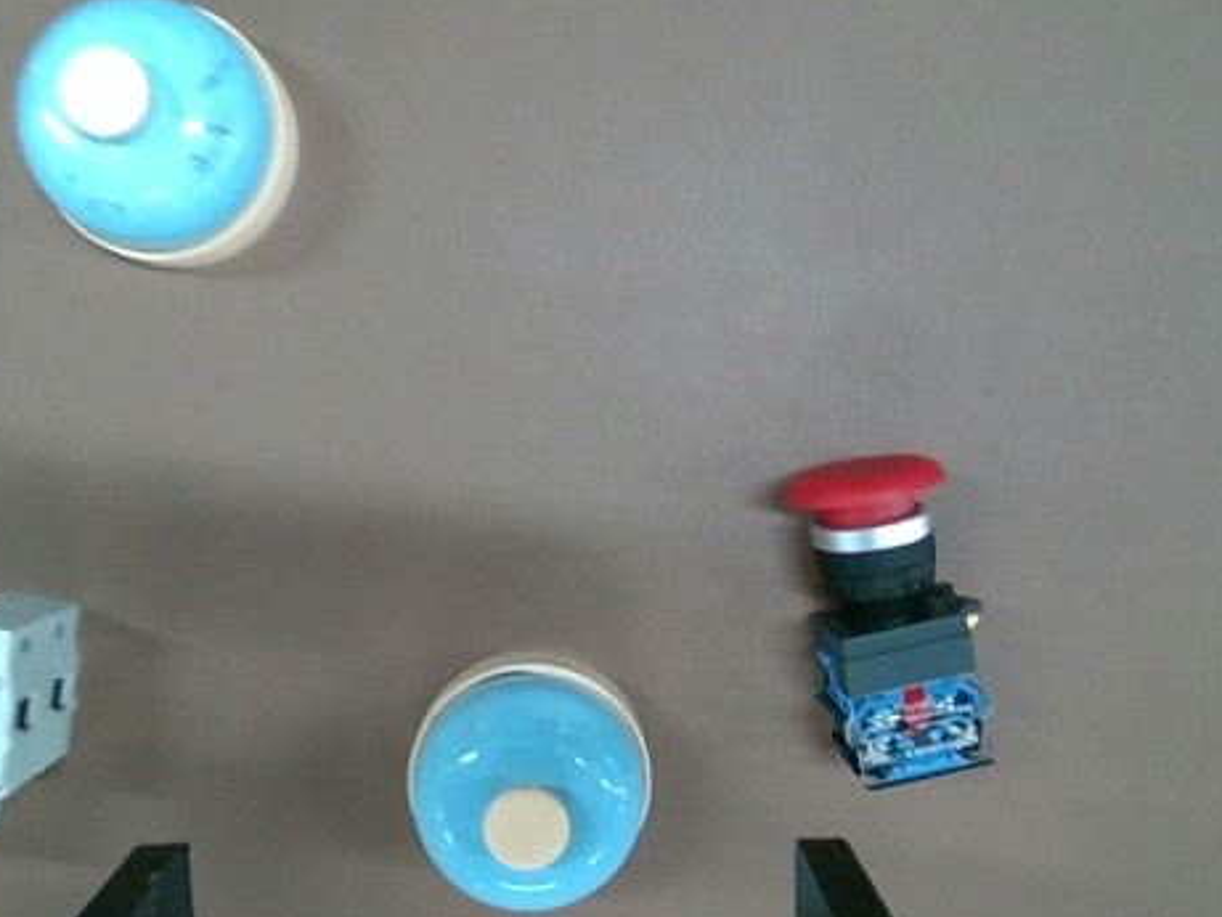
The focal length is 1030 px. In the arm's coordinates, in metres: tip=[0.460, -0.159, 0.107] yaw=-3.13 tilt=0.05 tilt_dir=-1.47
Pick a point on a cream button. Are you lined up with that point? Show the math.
Cream button: pixel (526, 801)
Where the gripper would land: (513, 712)
Error right in the image ≈ 0.003 m
Error up in the image ≈ -0.019 m
Image right, in the arm's axes = (cos(yaw), sin(yaw)) = (cos(-3.13), sin(-3.13)) = (-1.000, -0.012)
Image up, in the arm's axes = (-sin(yaw), cos(yaw)) = (0.012, -1.000)
Move = error right × image right + error up × image up = 0.003 × (-1.000, -0.012) + (-0.019) × (0.012, -1.000) = (-0.003, 0.019) m
Goal = tip + move = (0.460, -0.159) + (-0.003, 0.019) = (0.457, -0.140) m
Length of the move = √((-0.003)² + 0.019²) = 0.019 m
Lined up (within 0.02 m)? 0.019 < 0.02, so yes
